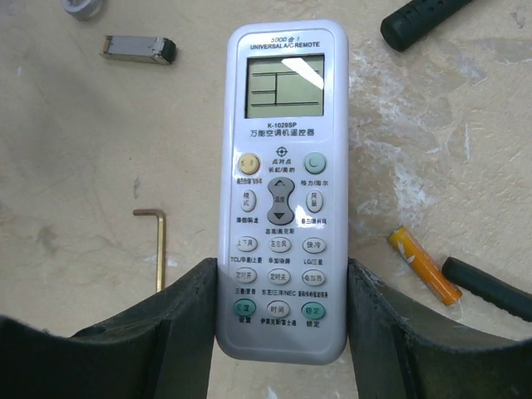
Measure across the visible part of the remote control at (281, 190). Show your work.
Physical span ~ 4.7 cm
Edge pixels: (221, 190), (348, 192)
Apparent span = sqrt((348 - 221)**2 + (192 - 190)**2) = 127 px
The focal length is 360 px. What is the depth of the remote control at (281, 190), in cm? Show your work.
Distance = focal length * physical span / apparent span = 360 * 4.7 / 127 = 13.3 cm
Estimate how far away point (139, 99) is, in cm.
24.0
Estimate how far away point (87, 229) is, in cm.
23.9
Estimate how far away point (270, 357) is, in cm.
12.7
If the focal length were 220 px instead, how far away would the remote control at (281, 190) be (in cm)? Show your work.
Distance = focal length * physical span / apparent span = 220 * 4.7 / 127 = 8.1 cm
